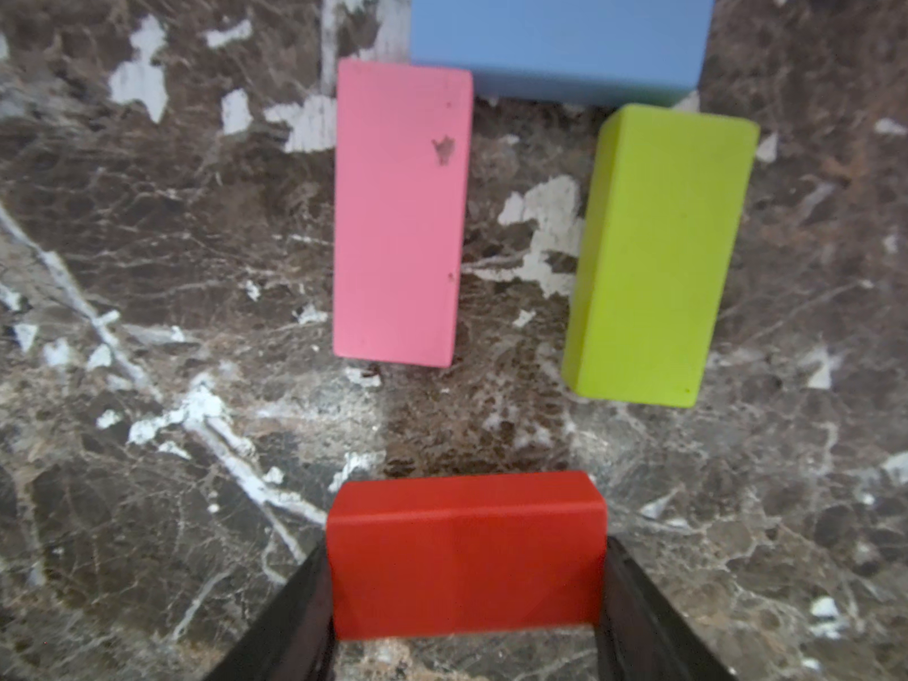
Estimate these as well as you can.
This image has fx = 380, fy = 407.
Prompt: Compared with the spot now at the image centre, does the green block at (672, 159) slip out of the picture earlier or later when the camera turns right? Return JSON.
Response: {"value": "later"}

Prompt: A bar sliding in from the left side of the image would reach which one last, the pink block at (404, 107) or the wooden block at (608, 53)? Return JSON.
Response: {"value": "the wooden block"}

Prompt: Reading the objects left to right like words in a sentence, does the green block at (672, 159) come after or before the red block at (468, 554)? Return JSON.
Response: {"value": "after"}

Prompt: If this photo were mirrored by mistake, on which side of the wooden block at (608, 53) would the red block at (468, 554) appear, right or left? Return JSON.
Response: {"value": "right"}

